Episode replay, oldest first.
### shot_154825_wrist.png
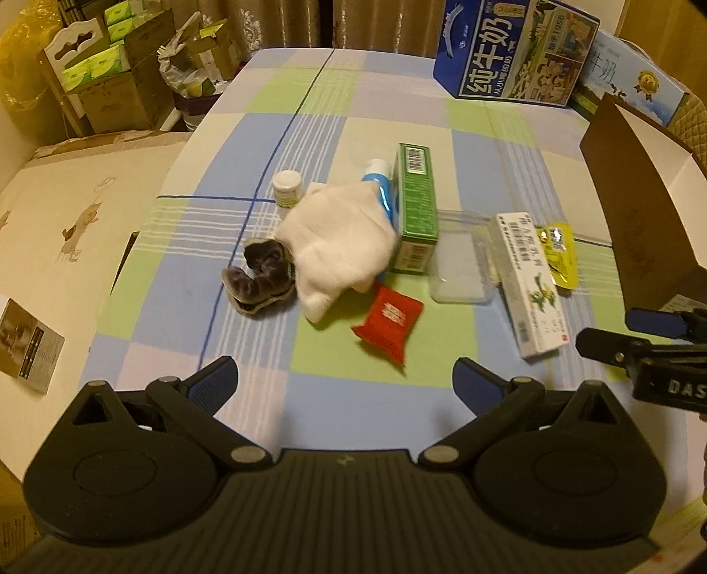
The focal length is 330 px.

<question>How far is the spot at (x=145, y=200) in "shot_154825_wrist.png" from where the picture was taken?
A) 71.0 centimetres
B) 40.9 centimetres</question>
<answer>A</answer>
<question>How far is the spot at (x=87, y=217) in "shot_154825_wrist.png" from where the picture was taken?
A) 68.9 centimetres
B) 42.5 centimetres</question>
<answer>A</answer>
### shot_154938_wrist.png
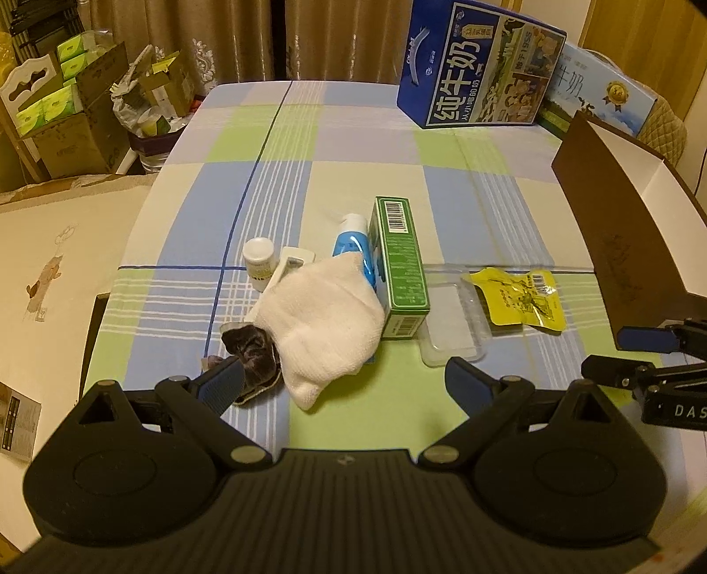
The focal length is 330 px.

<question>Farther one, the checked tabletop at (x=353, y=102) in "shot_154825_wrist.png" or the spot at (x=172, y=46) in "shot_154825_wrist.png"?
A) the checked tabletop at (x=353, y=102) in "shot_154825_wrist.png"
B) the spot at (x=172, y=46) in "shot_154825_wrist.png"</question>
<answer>B</answer>
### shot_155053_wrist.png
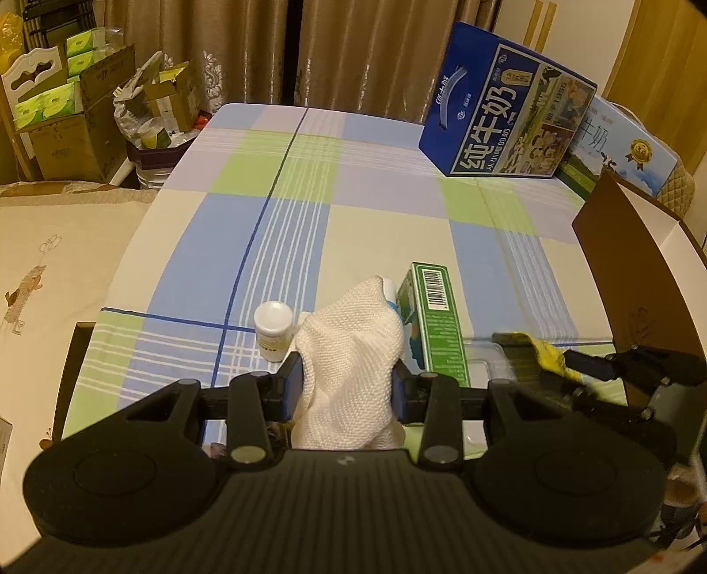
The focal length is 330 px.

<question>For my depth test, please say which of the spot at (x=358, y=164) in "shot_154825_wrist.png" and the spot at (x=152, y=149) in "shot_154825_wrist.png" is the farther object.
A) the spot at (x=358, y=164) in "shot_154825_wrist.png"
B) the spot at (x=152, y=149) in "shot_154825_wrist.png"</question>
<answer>B</answer>
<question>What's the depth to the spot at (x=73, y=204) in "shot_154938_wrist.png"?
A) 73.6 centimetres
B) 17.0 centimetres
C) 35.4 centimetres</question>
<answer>A</answer>
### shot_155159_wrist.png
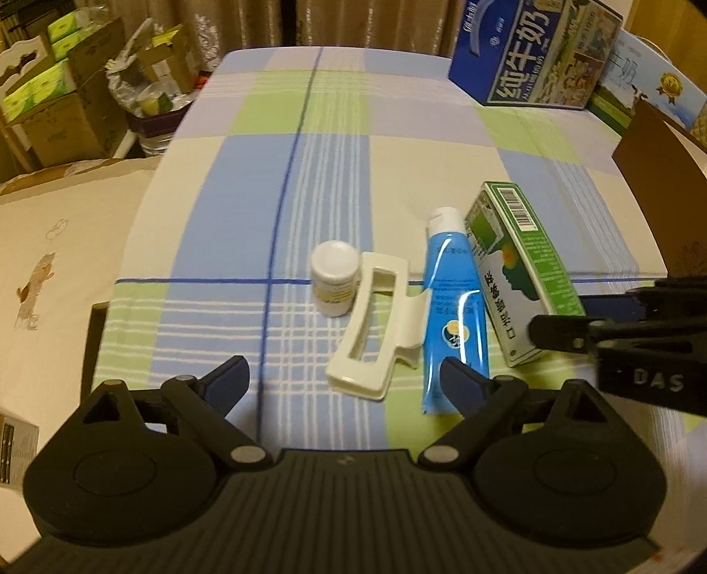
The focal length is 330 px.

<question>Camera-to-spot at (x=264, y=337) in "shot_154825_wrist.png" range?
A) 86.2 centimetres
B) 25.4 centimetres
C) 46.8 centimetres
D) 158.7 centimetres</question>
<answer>B</answer>
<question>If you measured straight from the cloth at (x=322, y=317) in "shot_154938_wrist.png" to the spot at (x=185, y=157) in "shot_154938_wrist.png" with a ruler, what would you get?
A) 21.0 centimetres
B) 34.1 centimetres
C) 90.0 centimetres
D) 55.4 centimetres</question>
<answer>B</answer>
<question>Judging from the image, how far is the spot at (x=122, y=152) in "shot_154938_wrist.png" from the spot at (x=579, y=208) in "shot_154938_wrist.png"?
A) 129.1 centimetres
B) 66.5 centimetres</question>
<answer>A</answer>
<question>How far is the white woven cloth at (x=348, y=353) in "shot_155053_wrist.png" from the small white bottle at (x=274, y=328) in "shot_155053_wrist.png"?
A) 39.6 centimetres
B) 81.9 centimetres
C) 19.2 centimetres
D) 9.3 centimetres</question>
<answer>D</answer>
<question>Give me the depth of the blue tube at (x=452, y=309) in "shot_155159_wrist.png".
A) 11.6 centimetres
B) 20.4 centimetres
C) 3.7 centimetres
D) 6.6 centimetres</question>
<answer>B</answer>
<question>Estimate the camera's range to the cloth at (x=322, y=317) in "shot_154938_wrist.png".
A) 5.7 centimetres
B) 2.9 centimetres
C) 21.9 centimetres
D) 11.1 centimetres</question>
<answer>C</answer>
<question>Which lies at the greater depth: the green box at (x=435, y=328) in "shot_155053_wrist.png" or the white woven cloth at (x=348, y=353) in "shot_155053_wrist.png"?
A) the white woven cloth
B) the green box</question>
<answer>B</answer>
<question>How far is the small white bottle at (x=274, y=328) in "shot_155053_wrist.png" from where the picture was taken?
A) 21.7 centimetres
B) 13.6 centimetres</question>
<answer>A</answer>
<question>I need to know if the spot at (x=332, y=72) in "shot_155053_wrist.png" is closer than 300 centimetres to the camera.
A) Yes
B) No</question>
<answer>A</answer>
